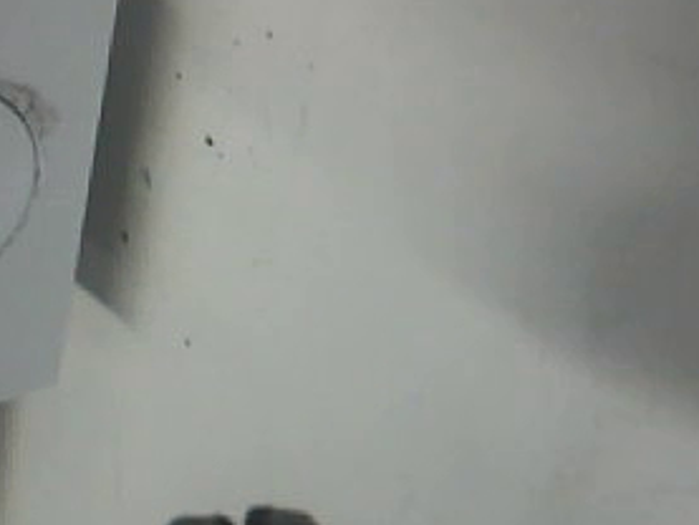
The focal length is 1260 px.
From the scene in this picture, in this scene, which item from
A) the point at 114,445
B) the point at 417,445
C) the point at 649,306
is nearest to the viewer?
the point at 649,306

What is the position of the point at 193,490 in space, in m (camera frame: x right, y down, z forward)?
(-0.029, 0.042, 0.230)

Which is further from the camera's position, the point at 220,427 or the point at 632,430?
the point at 220,427

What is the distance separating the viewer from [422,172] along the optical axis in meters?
0.174

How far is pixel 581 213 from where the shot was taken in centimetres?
15.7

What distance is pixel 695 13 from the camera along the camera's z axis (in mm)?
141

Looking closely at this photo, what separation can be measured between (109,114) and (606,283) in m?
0.106

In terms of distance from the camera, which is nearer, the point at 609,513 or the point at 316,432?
the point at 609,513

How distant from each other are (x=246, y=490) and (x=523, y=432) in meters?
0.065

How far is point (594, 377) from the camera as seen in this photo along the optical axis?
0.161 m

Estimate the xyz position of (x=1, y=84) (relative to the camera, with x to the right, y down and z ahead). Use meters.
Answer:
(-0.050, -0.026, 0.180)

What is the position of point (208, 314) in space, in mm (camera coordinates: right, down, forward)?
(-24, 9, 216)

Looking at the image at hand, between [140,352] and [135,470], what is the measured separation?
0.085 ft

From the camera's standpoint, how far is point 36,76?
0.184 metres

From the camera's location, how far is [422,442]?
0.185 meters

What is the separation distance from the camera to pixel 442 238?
174 mm

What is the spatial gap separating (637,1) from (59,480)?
0.557 feet

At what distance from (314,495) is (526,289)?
0.197 feet

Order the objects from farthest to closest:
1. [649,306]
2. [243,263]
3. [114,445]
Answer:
[114,445] → [243,263] → [649,306]

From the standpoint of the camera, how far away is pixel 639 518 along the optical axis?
0.526 ft

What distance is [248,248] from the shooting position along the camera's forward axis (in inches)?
8.06

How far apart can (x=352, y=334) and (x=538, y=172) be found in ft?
0.144

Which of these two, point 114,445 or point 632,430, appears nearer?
point 632,430
